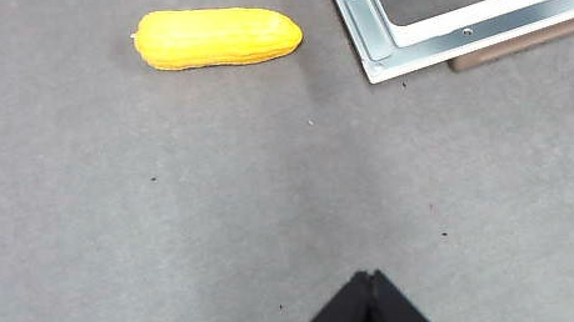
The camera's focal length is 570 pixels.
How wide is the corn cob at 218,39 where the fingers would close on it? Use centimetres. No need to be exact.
5 cm

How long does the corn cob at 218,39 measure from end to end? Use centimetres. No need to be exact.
14 cm

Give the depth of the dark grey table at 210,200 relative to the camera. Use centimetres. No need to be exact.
45 cm

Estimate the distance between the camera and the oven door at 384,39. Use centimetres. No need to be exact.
44 cm

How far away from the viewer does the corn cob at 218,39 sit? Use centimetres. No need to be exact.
46 cm

